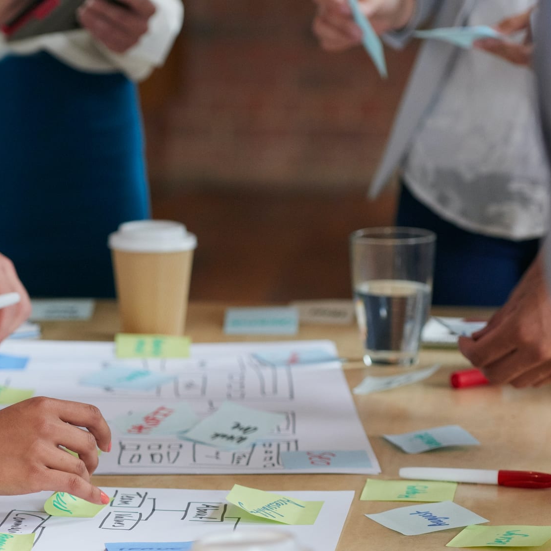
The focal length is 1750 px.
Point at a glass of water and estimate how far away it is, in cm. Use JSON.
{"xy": [391, 291], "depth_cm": 166.7}
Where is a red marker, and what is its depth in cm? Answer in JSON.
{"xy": [480, 477], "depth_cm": 132.7}
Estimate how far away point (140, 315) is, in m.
1.80
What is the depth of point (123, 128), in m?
2.24
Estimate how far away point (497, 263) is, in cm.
199.4
